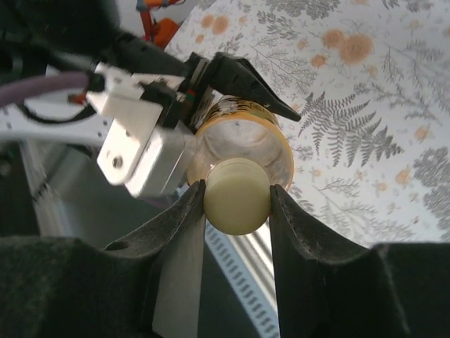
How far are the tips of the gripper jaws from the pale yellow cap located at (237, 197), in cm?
1.8 cm
